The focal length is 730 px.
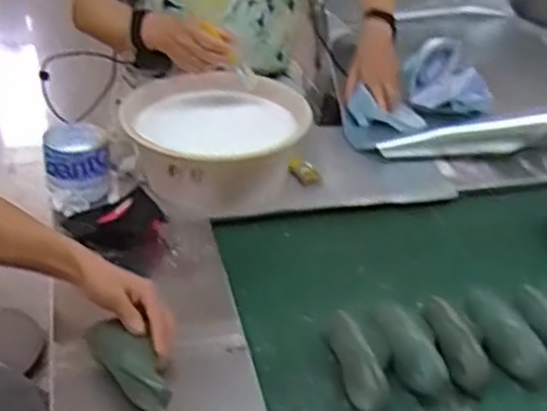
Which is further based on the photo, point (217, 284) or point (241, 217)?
point (241, 217)

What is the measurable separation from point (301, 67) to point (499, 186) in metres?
0.495

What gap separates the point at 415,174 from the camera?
1.332m

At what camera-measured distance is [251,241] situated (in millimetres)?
1171

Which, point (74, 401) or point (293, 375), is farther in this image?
point (293, 375)

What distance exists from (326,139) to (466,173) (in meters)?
0.264

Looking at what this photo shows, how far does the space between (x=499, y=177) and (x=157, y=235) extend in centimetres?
63.4

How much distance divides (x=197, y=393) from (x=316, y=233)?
0.429 meters

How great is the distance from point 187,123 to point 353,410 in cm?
57.4

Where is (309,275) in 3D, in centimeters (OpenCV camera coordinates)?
(5.5, 10.6, 111.1)

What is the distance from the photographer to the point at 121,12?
4.377 ft

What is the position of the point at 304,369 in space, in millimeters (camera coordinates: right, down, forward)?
(40, 211, 946)

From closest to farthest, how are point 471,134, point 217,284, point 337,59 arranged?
point 217,284 → point 471,134 → point 337,59

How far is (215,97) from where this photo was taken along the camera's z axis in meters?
1.266

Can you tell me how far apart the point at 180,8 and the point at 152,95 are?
0.543ft

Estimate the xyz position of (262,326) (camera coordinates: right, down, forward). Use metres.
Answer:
(-0.016, 0.166, 1.002)

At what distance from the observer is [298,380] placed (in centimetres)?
92.8

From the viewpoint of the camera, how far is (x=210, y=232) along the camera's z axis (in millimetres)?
1167

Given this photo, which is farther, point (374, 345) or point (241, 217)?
point (241, 217)

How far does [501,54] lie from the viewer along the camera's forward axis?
1.868 metres

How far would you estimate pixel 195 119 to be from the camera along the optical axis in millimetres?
1246

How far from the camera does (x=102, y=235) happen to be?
109.2 centimetres

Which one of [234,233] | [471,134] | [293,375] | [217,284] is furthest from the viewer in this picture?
[471,134]
